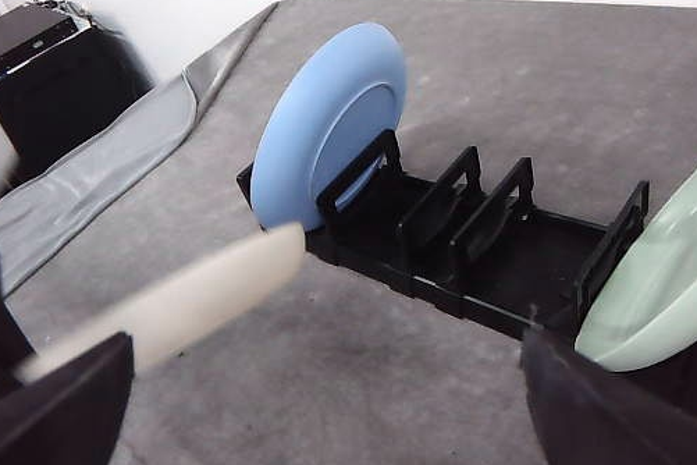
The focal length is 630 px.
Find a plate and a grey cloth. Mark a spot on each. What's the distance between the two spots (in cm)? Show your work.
Plate: pixel (344, 98), depth ≈ 47.9 cm
Grey cloth: pixel (347, 410), depth ≈ 45.1 cm
Offset in the image plane ≈ 22.8 cm
Depth offset = 47.9 − 45.1 = 2.8 cm
Distance = √(offset in the image plane² + depth offset²) = √(22.8² + 2.8²) = 23.0 cm
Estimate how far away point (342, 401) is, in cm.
45.7
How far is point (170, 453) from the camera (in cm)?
47.1
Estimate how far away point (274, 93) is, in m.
0.869
